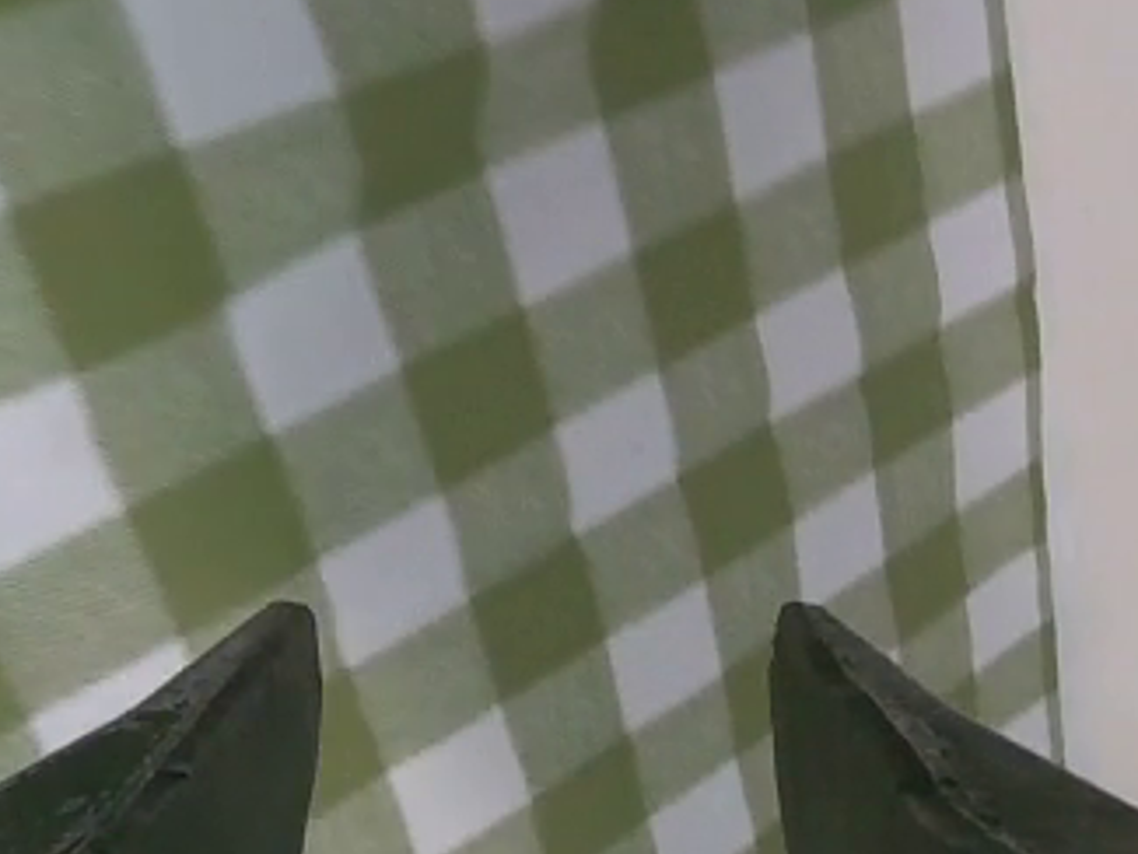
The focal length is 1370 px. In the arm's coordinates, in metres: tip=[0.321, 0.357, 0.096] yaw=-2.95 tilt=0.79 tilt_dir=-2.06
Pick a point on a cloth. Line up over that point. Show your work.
Cloth: pixel (106, 138)
Spot straight below the gripper: (257, 441)
Gap right in the image ≈ -0.019 m
Gap up in the image ≈ 0.048 m
Image right, in the arm's axes = (cos(yaw), sin(yaw)) = (cos(-2.95), sin(-2.95)) = (-0.982, -0.190)
Image up, in the arm's axes = (-sin(yaw), cos(yaw)) = (0.190, -0.982)
Move = gap right * image right + gap up * image up = -0.019 * (-0.982, -0.190) + 0.048 * (0.190, -0.982) = (0.028, -0.044) m
Goal = tip + move = (0.321, 0.357) + (0.028, -0.044) = (0.349, 0.313) m
Length of the move = sqrt(0.028^2 + (-0.044)^2) = 0.052 m
Lined up to begin with (within 0.02 m)? 0.052 >= 0.02, so no
